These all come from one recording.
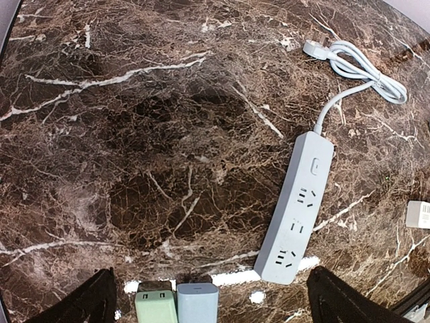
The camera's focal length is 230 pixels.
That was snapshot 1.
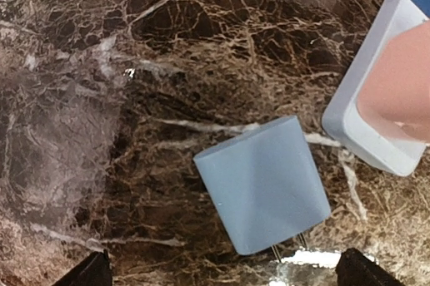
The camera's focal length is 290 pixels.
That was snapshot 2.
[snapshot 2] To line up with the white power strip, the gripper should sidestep right.
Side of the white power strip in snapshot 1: right.
